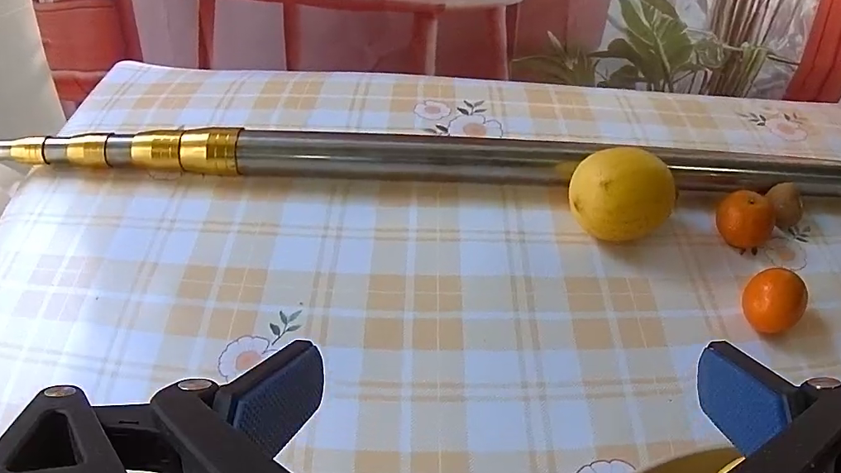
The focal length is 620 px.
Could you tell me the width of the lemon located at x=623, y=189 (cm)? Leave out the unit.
6
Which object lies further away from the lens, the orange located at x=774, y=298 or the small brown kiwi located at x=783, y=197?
small brown kiwi
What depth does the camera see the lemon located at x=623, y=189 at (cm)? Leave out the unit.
33
